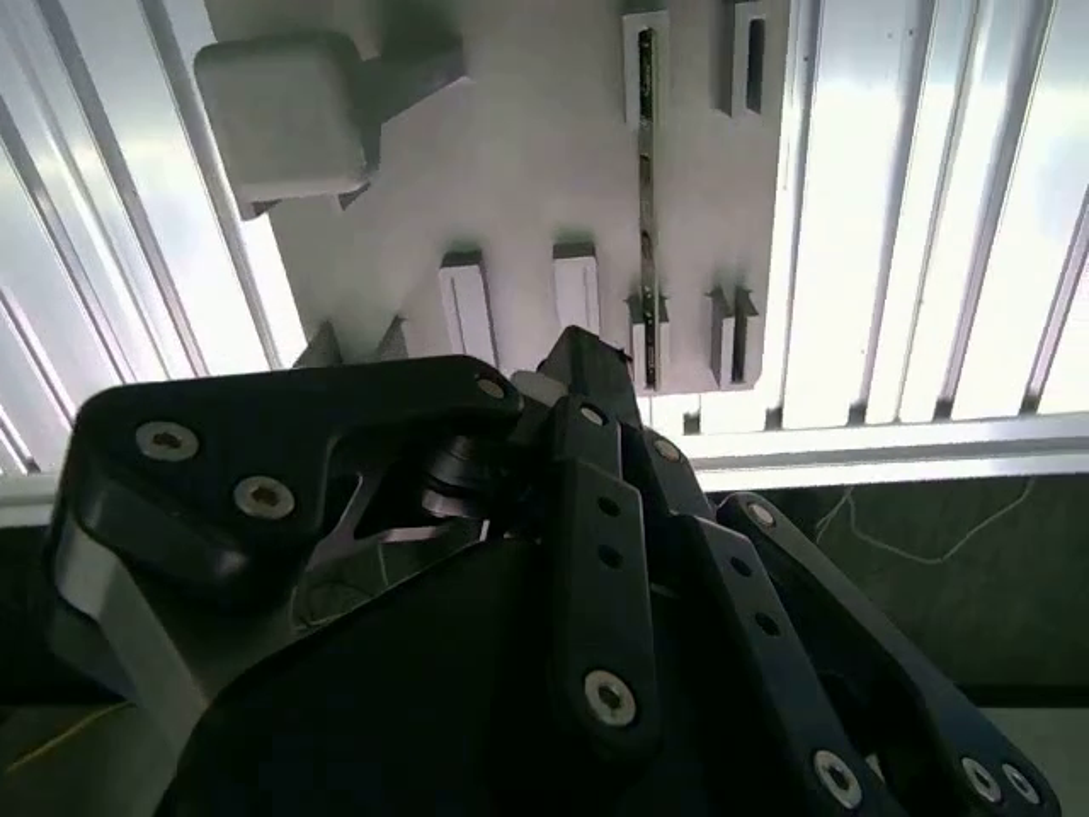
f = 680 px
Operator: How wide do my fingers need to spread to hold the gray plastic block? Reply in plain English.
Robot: To grasp the gray plastic block, the gripper must open about 28 mm.
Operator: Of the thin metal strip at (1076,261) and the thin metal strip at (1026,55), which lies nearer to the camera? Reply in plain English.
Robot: Weighing the thin metal strip at (1076,261) against the thin metal strip at (1026,55) for camera distance, the nearer is the thin metal strip at (1026,55).
